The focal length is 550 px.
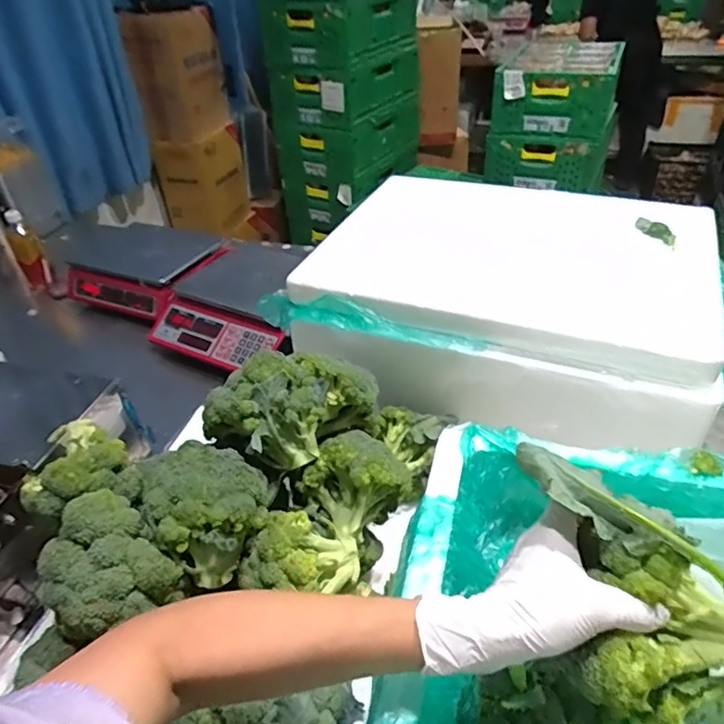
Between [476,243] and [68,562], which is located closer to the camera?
[68,562]

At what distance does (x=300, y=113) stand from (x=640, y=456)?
2.051 metres

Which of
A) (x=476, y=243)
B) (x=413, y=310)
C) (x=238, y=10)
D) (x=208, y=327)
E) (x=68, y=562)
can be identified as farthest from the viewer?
(x=238, y=10)

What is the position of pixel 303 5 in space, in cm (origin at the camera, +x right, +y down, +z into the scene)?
(-21.0, -127.8, 197.8)

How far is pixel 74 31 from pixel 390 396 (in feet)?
6.138

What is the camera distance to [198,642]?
332 millimetres

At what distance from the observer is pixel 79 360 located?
1.232 metres

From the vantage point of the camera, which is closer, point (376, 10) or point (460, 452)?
point (460, 452)

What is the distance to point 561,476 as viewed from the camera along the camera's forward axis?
37.0cm

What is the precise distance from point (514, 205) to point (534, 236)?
0.070 m

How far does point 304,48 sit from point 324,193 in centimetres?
54.1

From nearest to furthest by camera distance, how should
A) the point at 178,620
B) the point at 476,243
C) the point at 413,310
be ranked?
the point at 178,620
the point at 413,310
the point at 476,243

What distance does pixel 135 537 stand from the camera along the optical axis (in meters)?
0.515

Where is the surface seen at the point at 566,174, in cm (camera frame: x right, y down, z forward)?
(72.0, -66.0, 192.3)

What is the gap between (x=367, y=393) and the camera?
66.5cm

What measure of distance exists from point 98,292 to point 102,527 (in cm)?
94.4

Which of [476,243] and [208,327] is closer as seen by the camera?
[476,243]

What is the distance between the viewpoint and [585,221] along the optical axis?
860 mm

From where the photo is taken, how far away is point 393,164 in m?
2.442

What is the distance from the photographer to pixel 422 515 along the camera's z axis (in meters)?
0.497

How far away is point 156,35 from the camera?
1.825 metres

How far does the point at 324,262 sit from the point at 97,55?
1.697 meters

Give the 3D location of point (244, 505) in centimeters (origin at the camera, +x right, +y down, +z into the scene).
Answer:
(-11.2, 13.8, 52.3)
